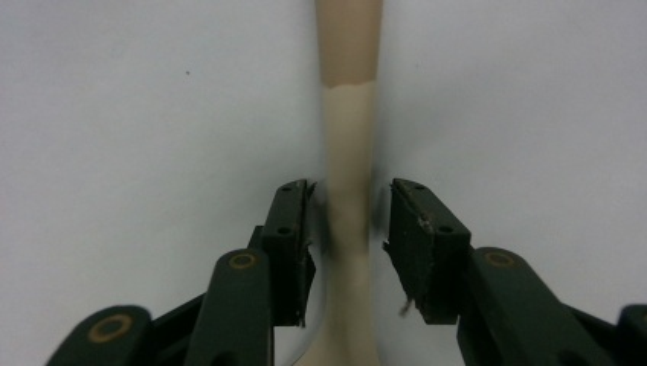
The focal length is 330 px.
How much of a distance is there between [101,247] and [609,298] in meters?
0.183

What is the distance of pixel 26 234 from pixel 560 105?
6.78 inches

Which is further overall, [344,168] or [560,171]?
[560,171]

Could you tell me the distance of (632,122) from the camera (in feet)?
0.360

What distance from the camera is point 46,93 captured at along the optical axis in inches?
3.60

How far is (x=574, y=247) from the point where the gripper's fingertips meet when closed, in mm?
84

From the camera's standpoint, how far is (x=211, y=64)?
0.094 metres

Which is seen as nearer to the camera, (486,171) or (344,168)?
(344,168)

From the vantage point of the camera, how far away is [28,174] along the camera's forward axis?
0.096 m

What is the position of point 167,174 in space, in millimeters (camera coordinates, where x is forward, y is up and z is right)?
(100, 3, -47)

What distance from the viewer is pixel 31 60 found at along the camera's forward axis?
0.293 ft

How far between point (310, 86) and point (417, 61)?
0.033m

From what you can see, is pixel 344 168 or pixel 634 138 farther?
pixel 634 138

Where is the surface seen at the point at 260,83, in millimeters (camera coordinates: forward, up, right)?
(96, 29, -18)

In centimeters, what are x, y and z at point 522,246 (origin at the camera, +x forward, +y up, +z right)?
(11.7, -2.2, 7.1)

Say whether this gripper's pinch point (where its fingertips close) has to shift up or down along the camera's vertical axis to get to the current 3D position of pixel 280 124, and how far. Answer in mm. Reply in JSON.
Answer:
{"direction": "up", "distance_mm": 25}

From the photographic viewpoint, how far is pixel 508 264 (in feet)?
0.204

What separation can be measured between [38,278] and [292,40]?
0.108 meters

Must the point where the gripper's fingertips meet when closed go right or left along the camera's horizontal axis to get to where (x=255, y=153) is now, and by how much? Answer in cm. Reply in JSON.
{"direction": "left", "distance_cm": 3.0}

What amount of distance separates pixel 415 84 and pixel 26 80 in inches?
4.33

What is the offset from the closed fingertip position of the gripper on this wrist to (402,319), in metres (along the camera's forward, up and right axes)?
(0.006, -0.042, 0.019)

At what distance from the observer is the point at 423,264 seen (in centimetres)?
7.1

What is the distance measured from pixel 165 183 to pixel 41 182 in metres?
0.035

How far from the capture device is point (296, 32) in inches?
3.69

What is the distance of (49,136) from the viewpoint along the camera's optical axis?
0.309 feet
